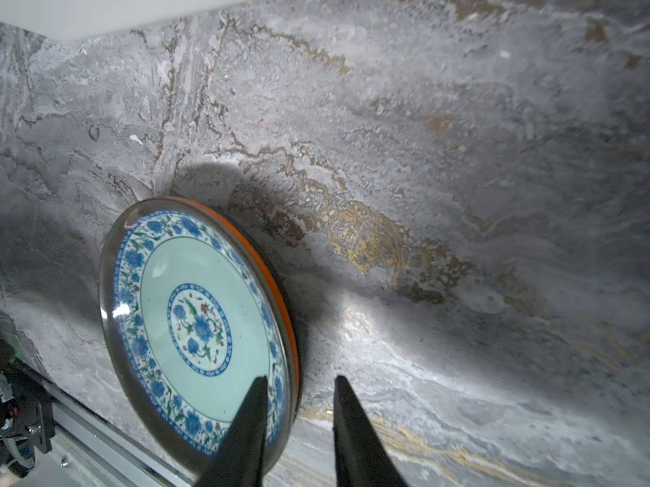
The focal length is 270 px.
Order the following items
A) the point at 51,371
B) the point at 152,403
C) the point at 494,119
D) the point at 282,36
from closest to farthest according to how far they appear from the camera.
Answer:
the point at 494,119 < the point at 282,36 < the point at 152,403 < the point at 51,371

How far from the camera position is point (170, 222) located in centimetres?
14.1

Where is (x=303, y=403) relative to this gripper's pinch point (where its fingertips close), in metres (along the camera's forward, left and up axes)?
(0.061, 0.003, -0.037)

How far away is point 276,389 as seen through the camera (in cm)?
13.2

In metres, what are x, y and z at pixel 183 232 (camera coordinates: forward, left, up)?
(0.143, 0.079, 0.006)

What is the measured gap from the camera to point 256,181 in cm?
14.5

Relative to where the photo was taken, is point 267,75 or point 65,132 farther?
point 65,132

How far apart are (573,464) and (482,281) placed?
0.231ft

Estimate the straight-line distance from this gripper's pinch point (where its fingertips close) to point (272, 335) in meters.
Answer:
0.037

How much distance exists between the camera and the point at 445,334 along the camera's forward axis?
0.123 m

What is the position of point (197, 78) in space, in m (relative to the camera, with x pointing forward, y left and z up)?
(0.149, 0.074, 0.090)

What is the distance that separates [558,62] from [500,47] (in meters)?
0.018

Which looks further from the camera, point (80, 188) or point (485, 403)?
point (80, 188)

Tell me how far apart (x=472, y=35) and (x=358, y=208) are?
0.072 m

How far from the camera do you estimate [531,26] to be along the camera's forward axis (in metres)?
0.097

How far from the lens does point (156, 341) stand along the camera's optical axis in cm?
17.6

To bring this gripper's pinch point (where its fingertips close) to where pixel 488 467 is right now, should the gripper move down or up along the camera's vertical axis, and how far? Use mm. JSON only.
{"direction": "down", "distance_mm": 41}

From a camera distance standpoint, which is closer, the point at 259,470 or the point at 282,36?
the point at 259,470

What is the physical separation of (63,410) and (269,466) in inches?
12.18

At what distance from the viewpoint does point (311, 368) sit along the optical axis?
151 mm

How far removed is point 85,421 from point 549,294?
39.1 cm

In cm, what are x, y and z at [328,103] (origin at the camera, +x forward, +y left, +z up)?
(12.5, -0.1, 6.0)

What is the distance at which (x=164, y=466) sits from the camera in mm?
219

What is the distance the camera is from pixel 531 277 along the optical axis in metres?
0.108

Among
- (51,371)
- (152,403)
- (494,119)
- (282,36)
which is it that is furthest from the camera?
(51,371)

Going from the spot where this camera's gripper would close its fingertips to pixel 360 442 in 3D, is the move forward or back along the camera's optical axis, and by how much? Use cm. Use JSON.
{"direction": "back", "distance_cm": 2.7}

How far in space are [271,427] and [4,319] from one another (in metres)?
0.425
